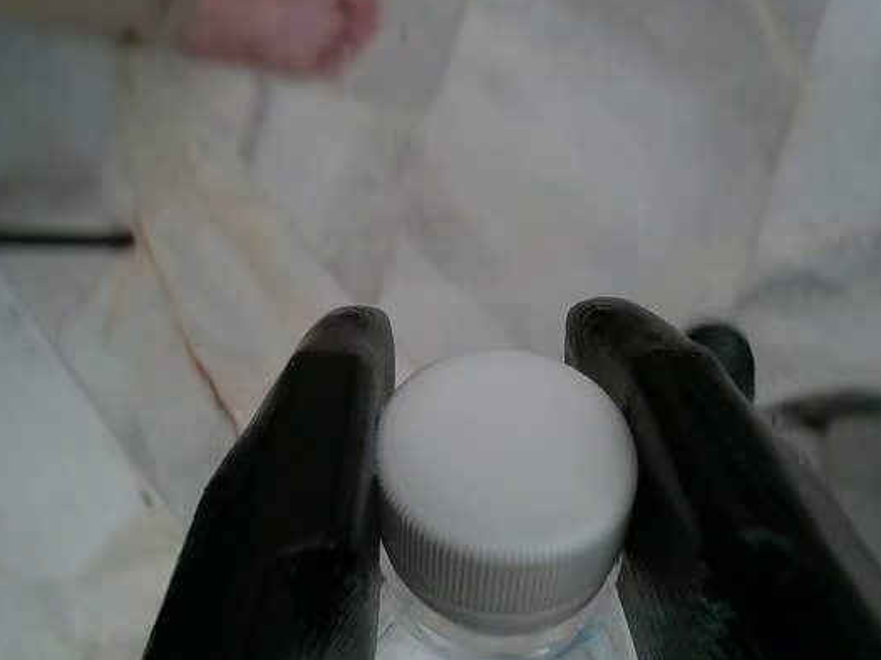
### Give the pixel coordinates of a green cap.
Not visible.

### How wide is the white screw cap where the fingers would close on it, in millimeters?
About 26 mm.

